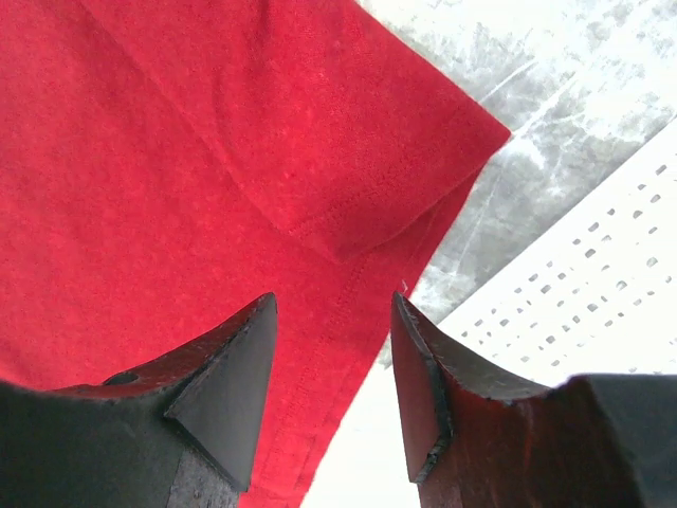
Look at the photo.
| camera depth of point column 208, row 393 | 8 cm. |
| excess range of point column 373, row 392 relative to point column 109, row 191 | 8 cm. |
| spatial distance point column 150, row 148 to point column 121, row 17 | 5 cm. |
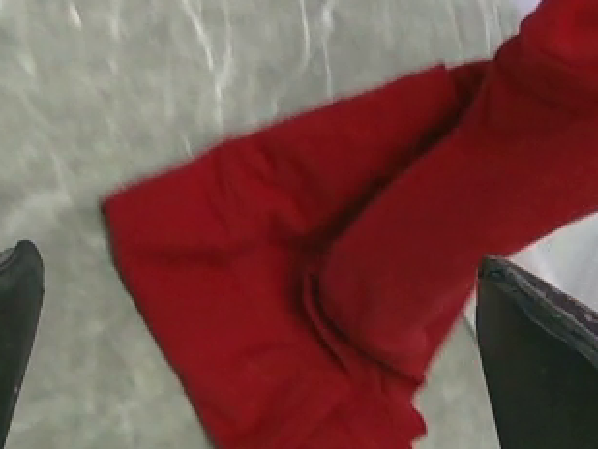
| camera depth of point column 180, row 223 | 42 cm. |
| spatial distance point column 31, row 231 to point column 566, row 283 | 55 cm. |
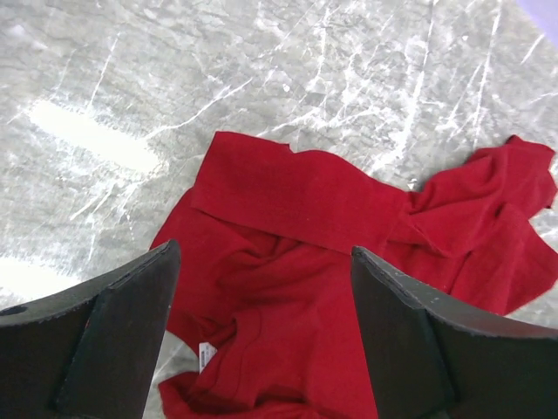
| camera depth of point column 198, row 35 | 28 cm. |
| spatial distance point column 383, row 250 to point column 198, row 35 | 26 cm. |
